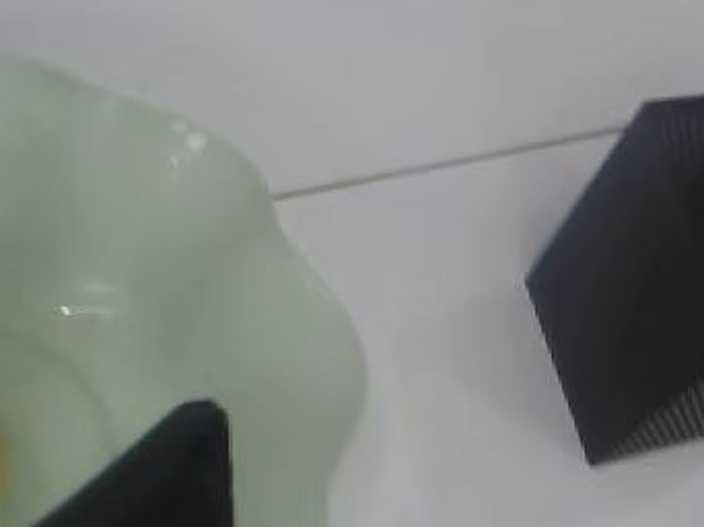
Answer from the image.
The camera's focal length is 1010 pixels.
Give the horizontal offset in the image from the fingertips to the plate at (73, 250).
left: 12.0 cm

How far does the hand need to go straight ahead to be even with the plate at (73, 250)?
roughly 17.5 cm

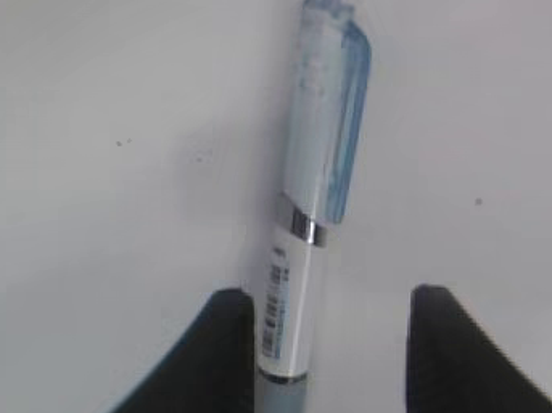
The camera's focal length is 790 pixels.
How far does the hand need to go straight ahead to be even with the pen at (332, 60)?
roughly 5.6 cm

